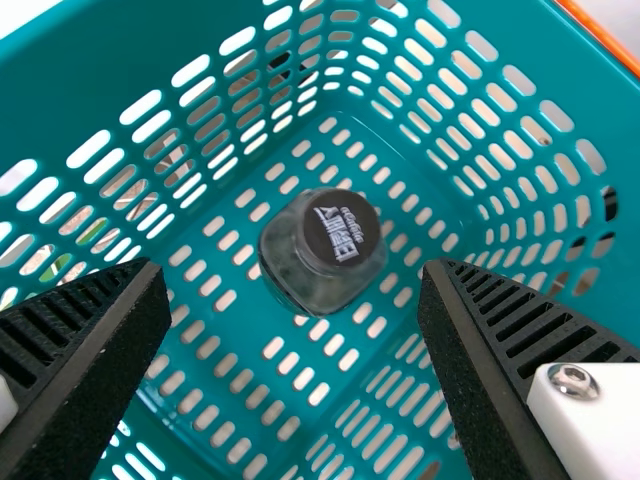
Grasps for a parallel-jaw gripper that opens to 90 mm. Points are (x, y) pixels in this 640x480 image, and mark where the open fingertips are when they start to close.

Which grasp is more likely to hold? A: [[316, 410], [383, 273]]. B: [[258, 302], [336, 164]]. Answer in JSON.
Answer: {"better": "B", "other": "slips"}

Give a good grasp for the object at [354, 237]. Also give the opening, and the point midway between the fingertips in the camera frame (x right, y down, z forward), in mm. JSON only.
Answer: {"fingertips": [[305, 316], [363, 189]], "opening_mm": 77, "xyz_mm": [8, 9, 209]}

